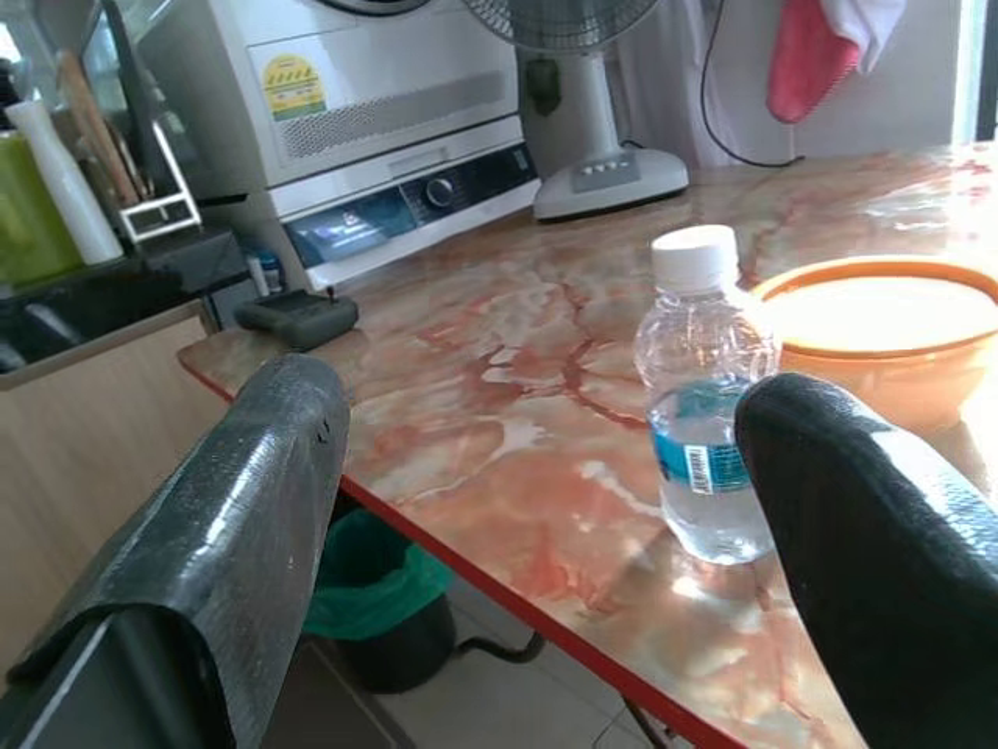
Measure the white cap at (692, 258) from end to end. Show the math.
Actual size ≈ 2.8 cm
Edge pixels: (654, 263), (736, 254)
Apparent size = √((736 - 654)² + (263 - 254)²) = 82 px
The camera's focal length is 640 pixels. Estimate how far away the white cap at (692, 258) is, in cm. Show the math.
Distance = focal length × actual size / apparent size = 640 × 2.8 / 82 = 21.9 cm
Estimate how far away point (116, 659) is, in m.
0.06
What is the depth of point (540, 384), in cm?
45.9
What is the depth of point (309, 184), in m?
1.01
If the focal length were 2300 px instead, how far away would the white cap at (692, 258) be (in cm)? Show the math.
Distance = focal length × actual size / apparent size = 2300 × 2.8 / 82 = 78.5 cm
